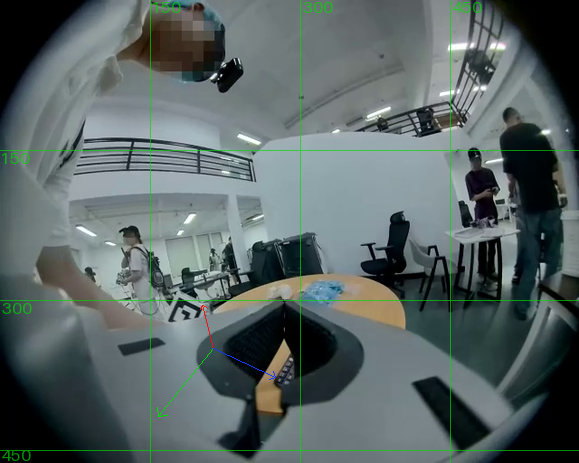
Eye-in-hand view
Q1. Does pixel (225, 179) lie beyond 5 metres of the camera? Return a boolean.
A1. false

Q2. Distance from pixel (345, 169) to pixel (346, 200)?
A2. ~0.6 metres

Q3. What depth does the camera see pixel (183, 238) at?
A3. ~5.5 metres

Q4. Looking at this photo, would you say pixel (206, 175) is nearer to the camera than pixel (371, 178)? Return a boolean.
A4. false

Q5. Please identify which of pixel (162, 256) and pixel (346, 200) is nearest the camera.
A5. pixel (346, 200)

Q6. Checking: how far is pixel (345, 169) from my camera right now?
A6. ~2.2 metres

